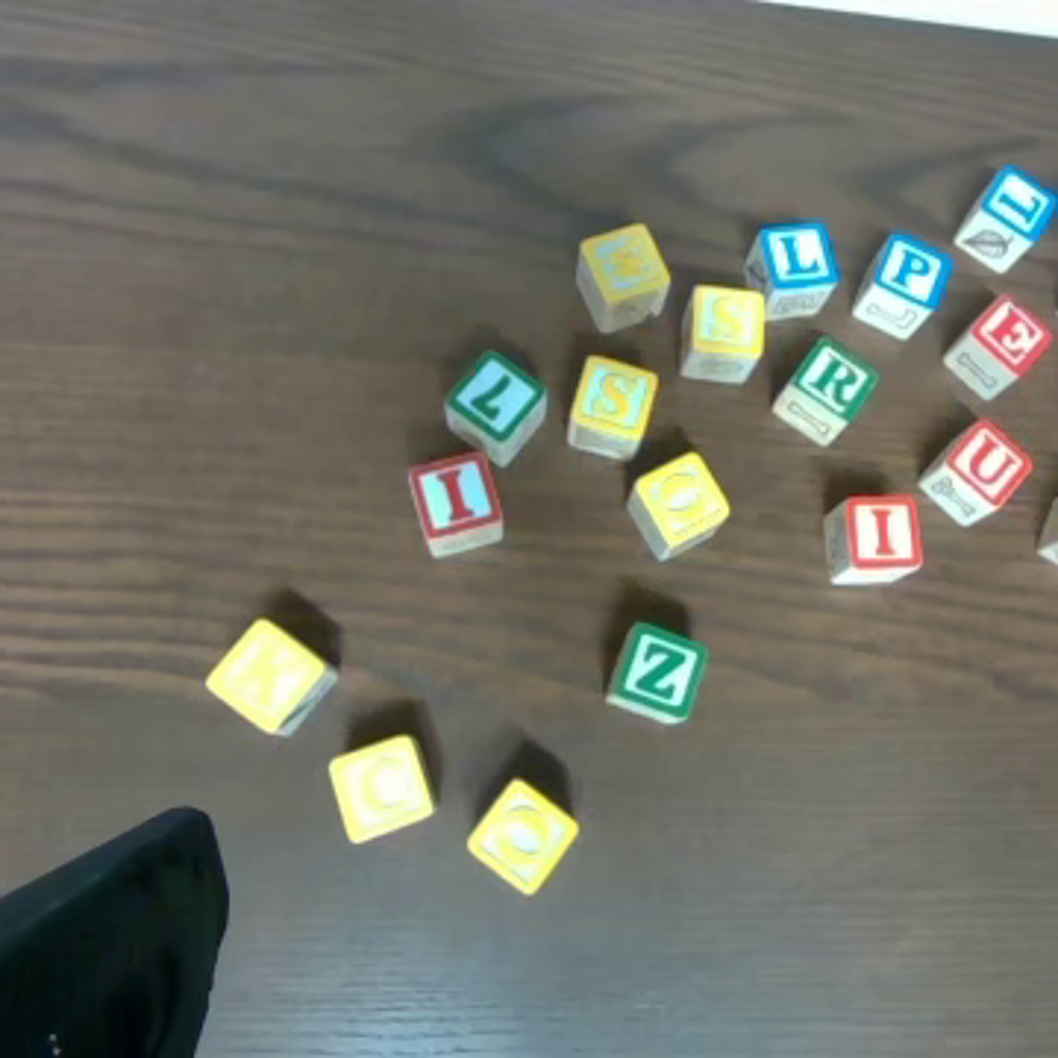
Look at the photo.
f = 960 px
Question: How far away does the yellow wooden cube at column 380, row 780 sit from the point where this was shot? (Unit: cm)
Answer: It's roughly 33.5 centimetres from the lens.

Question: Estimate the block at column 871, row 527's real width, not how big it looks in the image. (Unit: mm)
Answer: Best guess: 38 millimetres.

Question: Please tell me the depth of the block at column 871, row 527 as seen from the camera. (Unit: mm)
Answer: The camera is 389 millimetres from the block at column 871, row 527.

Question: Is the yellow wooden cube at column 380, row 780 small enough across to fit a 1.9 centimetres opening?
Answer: No.

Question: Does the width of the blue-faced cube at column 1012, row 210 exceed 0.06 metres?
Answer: No.

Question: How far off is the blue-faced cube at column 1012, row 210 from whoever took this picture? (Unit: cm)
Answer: It's roughly 43.9 centimetres from the lens.

